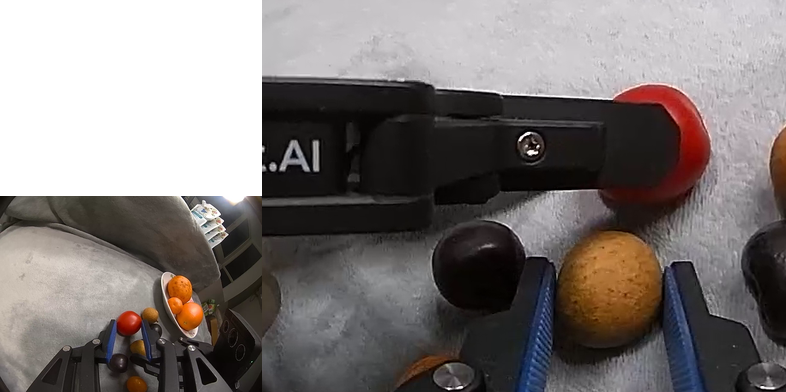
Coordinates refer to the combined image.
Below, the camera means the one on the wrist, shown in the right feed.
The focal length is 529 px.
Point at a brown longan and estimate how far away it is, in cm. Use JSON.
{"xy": [608, 287], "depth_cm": 11.0}
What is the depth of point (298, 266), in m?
0.15
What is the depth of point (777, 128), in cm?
14.4
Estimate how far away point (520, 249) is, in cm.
13.2
